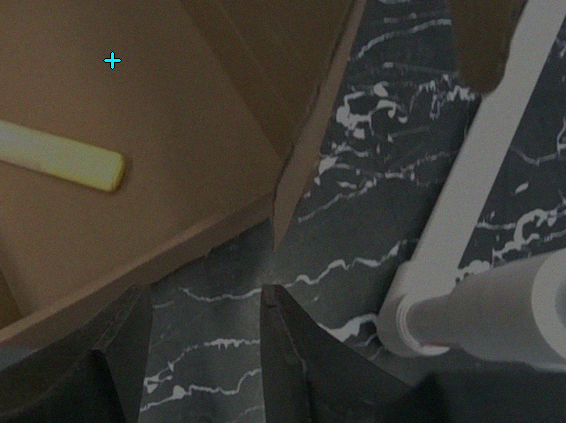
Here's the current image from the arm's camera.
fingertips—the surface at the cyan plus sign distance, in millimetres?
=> 249
